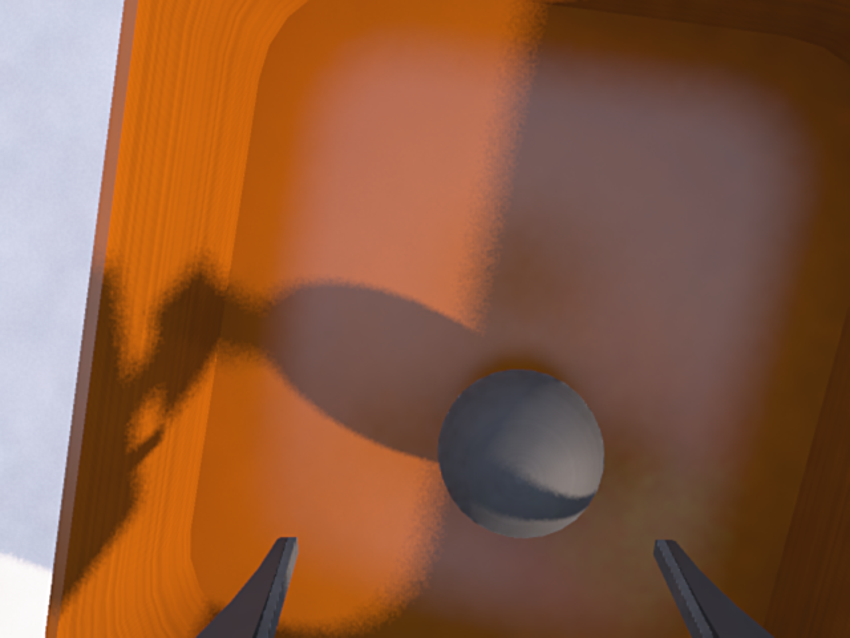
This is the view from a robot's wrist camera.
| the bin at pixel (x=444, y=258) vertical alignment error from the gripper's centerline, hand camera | up: 5.0 cm |
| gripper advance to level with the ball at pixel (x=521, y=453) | 0.7 cm |
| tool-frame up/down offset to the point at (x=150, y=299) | up: 4.9 cm |
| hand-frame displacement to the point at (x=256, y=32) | left: 6.0 cm, up: 11.2 cm and forward: 7.8 cm |
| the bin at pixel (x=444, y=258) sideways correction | left: 0.7 cm |
